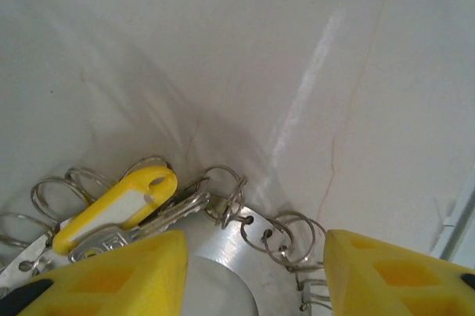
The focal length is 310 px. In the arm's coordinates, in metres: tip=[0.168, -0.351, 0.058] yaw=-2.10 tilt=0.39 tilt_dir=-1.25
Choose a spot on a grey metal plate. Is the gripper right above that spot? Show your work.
Grey metal plate: at (235, 244)
Going straight down, the gripper lands at: (231, 198)
Gap right in the image ~ 0.001 m
Gap up in the image ~ -0.021 m
Image right, in the arm's axes = (cos(yaw), sin(yaw)) = (cos(-2.10), sin(-2.10)) = (-0.505, -0.863)
Image up, in the arm's axes = (-sin(yaw), cos(yaw)) = (0.863, -0.505)
Move = gap right * image right + gap up * image up = 0.001 * (-0.505, -0.863) + (-0.021) * (0.863, -0.505) = (-0.019, 0.010) m
New position = tip + move = (0.168, -0.351) + (-0.019, 0.010) = (0.149, -0.341) m
Length of the move = sqrt((-0.019)**2 + 0.010**2) = 0.021 m
Lined up (within 0.02 m)? 0.021 >= 0.02, so no
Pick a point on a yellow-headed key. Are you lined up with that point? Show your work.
Yellow-headed key: at (118, 206)
Going straight down, the gripper lands at: (231, 198)
Gap right in the image ~ -0.042 m
Gap up in the image ~ 0.009 m (measured in the arm's xy plane; from this camera angle, the point appears below the landing spot)
Image right, in the arm's axes = (cos(yaw), sin(yaw)) = (cos(-2.10), sin(-2.10)) = (-0.505, -0.863)
Image up, in the arm's axes = (-sin(yaw), cos(yaw)) = (0.863, -0.505)
Move = gap right * image right + gap up * image up = -0.042 * (-0.505, -0.863) + 0.009 * (0.863, -0.505) = (0.029, 0.032) m
New position = tip + move = (0.168, -0.351) + (0.029, 0.032) = (0.197, -0.319) m
Length of the move = sqrt(0.029**2 + 0.032**2) = 0.043 m
Lined up (within 0.02 m)? 0.043 >= 0.02, so no
